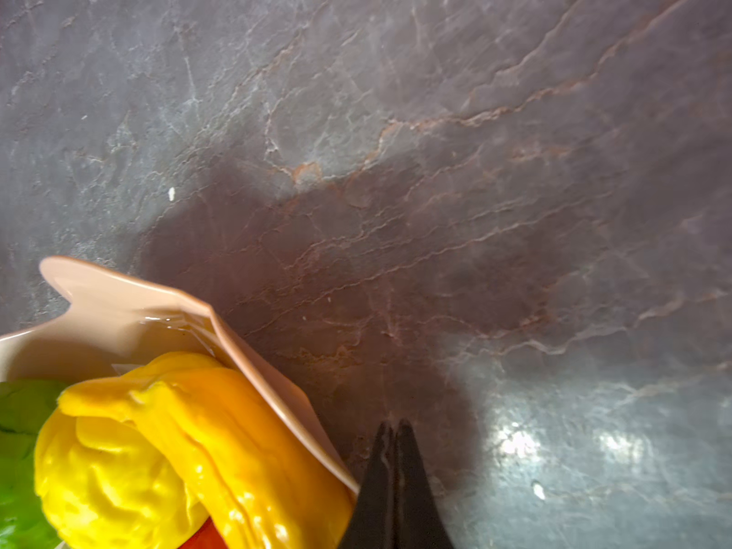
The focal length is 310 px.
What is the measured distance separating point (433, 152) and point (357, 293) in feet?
0.22

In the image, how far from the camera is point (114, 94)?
20.6cm

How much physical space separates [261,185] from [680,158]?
0.17 metres

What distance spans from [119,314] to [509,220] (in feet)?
0.52

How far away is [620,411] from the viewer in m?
0.10

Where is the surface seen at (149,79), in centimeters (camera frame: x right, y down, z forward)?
(-12.6, -10.8, 19.0)

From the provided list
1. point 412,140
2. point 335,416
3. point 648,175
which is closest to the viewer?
point 648,175

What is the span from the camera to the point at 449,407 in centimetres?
13.0

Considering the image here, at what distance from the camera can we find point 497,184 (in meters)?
0.11

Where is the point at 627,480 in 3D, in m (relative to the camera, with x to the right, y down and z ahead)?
(0.093, 0.068, 0.103)

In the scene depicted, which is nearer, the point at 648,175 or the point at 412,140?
the point at 648,175

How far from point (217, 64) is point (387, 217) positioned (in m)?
0.12

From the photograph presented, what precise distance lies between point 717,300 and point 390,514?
0.11 meters

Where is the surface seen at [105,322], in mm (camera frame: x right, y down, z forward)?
(-108, 19, 139)

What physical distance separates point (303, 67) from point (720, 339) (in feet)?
0.60

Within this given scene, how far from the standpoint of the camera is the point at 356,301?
0.474 ft

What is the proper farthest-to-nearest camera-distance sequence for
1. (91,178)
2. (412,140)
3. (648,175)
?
(91,178), (412,140), (648,175)

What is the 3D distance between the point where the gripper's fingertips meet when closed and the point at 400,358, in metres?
0.04

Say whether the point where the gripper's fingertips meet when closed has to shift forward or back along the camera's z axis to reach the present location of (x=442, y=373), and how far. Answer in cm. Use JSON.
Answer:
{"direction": "forward", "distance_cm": 3.4}

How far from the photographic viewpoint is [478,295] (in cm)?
11.9

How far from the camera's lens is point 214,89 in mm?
168

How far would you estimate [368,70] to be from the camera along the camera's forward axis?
12.8 cm

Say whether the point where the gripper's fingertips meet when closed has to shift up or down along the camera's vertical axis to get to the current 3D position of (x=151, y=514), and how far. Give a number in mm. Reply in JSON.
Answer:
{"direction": "down", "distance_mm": 23}

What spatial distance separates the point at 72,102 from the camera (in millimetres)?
228

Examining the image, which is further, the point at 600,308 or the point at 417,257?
the point at 417,257

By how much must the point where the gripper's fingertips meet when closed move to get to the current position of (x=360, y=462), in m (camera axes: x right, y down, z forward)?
(-0.009, 0.038, 0.059)
